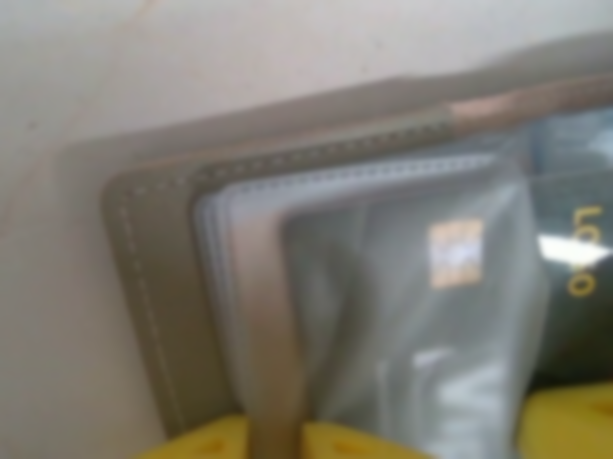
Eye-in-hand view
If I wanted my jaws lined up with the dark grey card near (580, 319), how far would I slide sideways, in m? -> right 0.053
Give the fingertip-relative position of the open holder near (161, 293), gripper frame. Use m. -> left 0.019, up 0.031, forward 0.001
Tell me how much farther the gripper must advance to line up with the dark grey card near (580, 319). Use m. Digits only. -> 0.007
